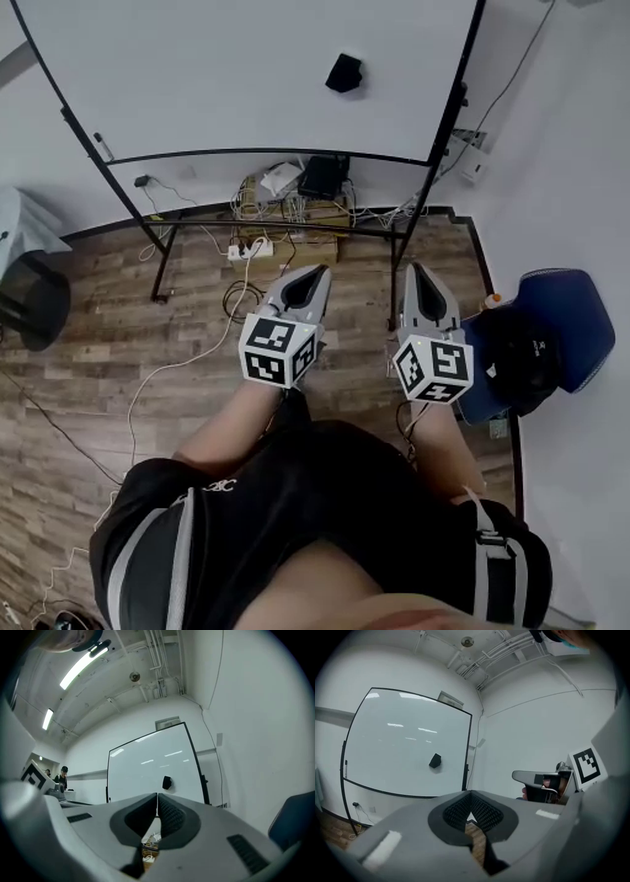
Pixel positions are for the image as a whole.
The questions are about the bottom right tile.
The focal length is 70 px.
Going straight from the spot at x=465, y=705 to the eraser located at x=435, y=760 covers 123.1 centimetres.
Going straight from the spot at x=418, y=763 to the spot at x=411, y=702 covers 53.2 centimetres.
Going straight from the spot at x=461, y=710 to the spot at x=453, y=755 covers 50.1 centimetres.
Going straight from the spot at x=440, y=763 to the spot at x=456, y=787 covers 27.2 centimetres.
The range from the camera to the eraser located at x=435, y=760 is 53.5 centimetres.
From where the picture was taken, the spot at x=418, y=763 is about 49.0 centimetres away.
